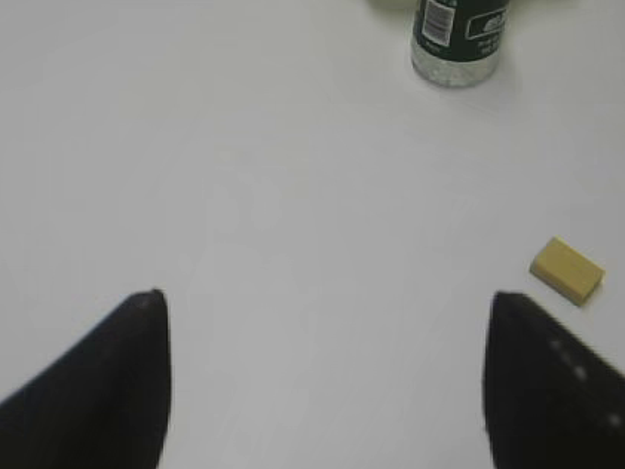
Q1. fingertips—the eraser at (557,264) distance?
1: 132 mm
2: 89 mm
3: 197 mm
4: 293 mm
A1. 4

